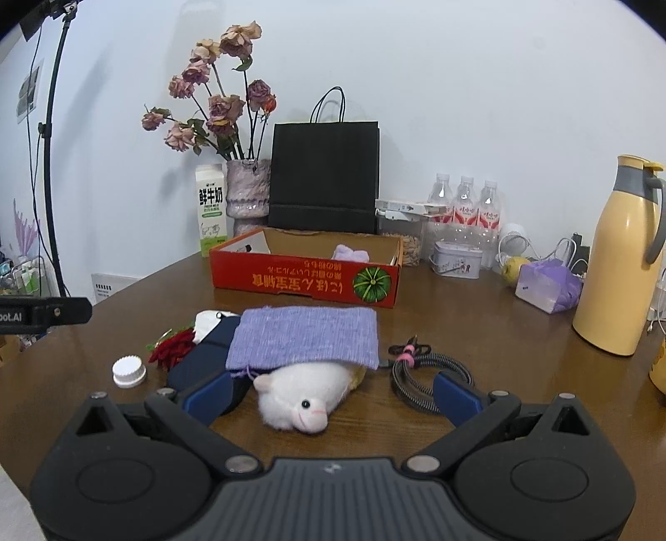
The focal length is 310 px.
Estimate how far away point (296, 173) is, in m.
0.667
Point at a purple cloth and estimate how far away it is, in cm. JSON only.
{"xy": [271, 338], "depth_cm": 28.5}
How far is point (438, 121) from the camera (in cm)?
64.1
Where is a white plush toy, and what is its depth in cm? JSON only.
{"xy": [296, 395], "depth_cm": 22.9}
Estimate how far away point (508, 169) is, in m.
0.641
